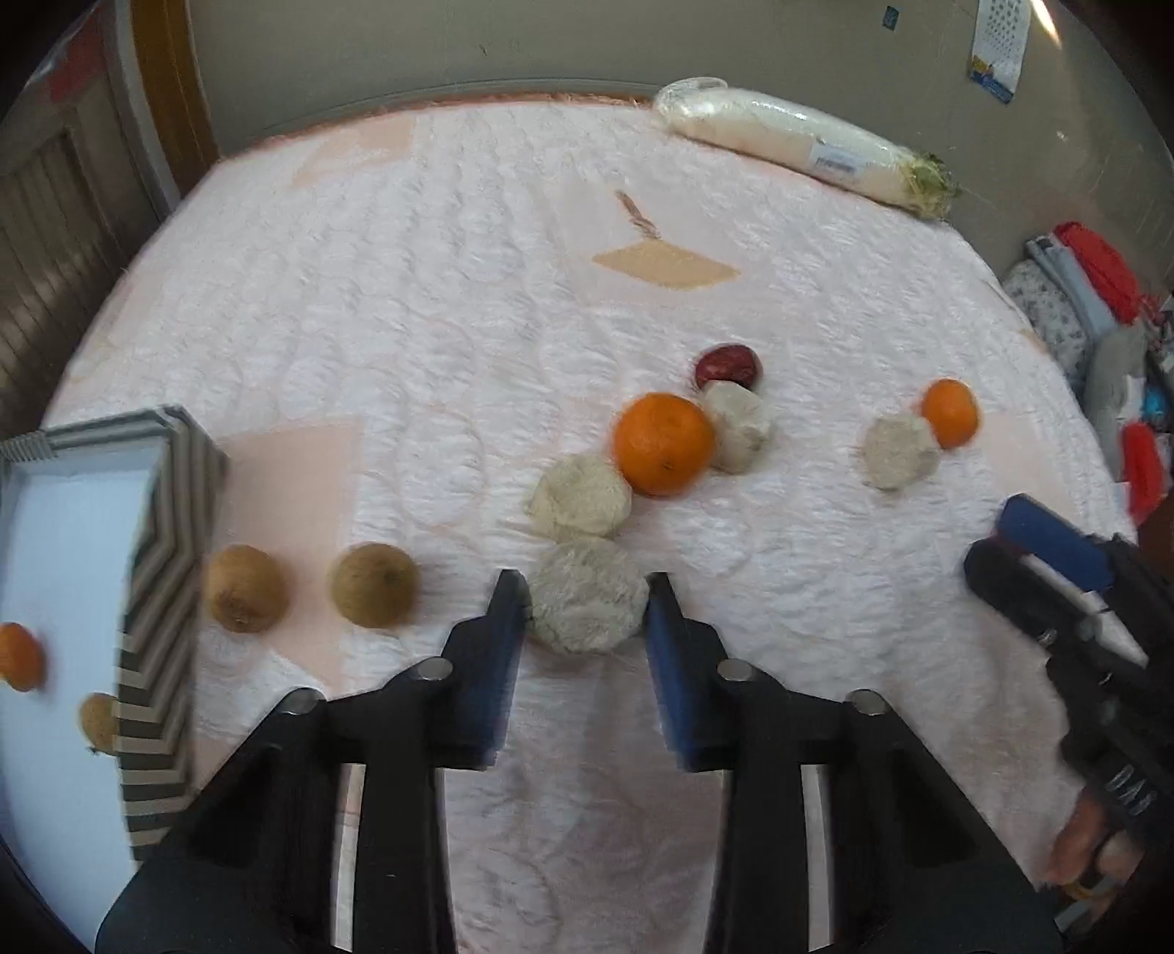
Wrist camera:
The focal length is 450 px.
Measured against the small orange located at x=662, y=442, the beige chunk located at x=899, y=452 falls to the right in the image.
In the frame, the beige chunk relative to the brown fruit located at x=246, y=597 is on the right.
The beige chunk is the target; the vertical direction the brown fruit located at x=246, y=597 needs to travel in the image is up.
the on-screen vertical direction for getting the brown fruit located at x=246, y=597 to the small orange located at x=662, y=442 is up
